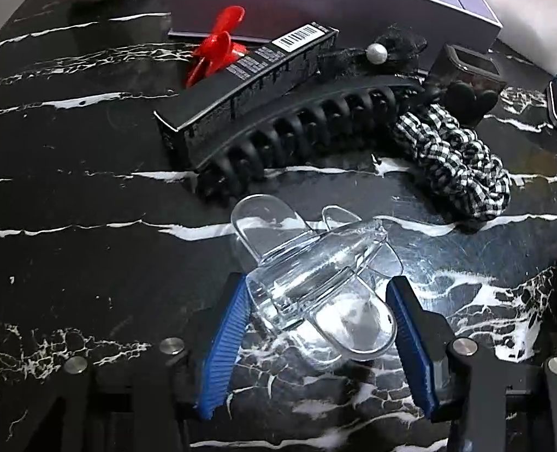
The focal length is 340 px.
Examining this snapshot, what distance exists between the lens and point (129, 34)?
0.652 ft

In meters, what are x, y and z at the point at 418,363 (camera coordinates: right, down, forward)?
(0.035, 0.036, 0.075)

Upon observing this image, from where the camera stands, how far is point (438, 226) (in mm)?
153

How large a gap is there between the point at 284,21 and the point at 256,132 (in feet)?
0.33

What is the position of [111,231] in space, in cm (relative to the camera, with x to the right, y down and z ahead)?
(-7.6, 0.4, 13.8)

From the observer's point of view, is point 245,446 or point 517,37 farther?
point 517,37

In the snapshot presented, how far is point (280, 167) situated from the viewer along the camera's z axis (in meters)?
0.16

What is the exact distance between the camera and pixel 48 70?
17.9 centimetres

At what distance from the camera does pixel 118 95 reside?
0.17 meters

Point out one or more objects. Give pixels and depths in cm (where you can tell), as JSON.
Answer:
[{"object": "checked scrunchie", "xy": [453, 165], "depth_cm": 14.1}, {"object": "black barcode box", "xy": [251, 83], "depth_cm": 14.9}, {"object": "black pearl bow", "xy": [379, 50], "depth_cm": 15.3}, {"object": "small black frame clip", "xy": [467, 77], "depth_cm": 15.2}, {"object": "clear plastic hair clip", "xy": [311, 279]}, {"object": "red clip", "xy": [215, 47], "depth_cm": 15.6}]

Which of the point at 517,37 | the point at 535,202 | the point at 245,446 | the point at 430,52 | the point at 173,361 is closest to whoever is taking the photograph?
the point at 173,361

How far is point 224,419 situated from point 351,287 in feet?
0.23

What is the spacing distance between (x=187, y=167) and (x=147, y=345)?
8.3 cm

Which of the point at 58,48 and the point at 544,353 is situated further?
the point at 58,48

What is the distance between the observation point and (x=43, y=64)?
182 mm

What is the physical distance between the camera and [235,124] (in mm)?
141

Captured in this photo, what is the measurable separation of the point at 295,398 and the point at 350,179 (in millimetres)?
104

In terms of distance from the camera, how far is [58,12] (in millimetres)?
214
